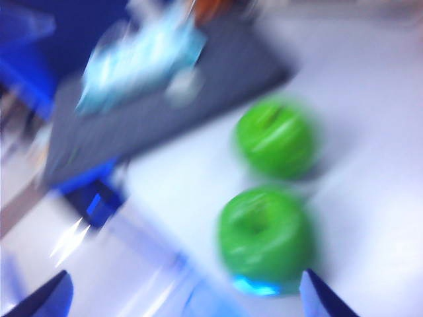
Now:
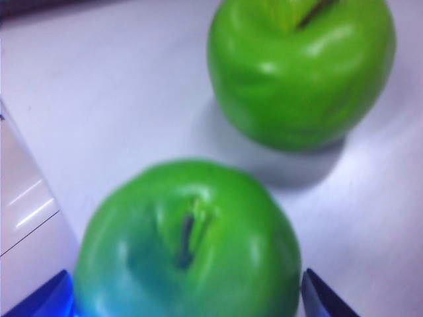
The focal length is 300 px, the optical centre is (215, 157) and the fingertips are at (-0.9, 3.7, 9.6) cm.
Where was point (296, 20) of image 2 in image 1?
[262, 125]
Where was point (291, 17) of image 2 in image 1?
[261, 124]
